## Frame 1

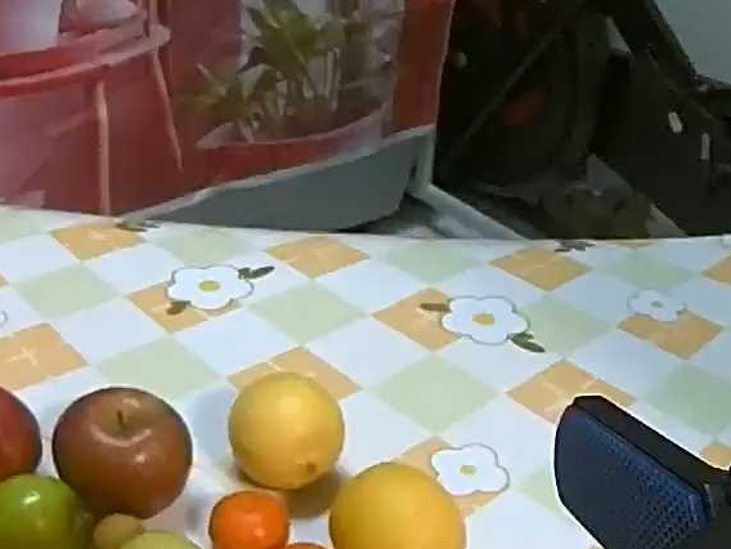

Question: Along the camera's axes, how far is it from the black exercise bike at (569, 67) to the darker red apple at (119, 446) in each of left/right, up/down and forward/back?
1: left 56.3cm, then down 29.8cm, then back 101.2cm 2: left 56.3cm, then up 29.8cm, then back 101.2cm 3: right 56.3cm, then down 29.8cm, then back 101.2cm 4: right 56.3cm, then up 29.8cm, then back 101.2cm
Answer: 1: left 56.3cm, then down 29.8cm, then back 101.2cm

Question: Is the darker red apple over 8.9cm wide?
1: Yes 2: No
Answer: 2: No

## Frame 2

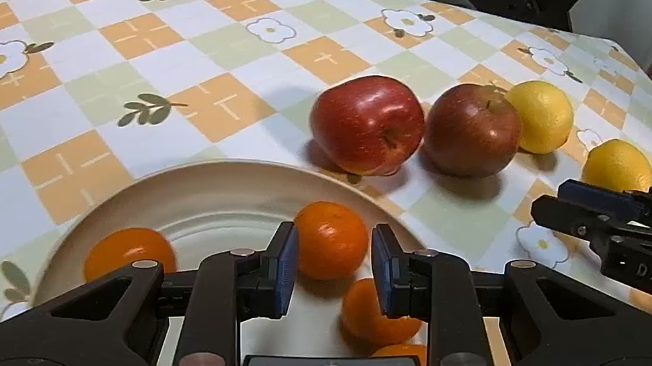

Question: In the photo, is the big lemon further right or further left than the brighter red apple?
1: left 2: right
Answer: 2: right

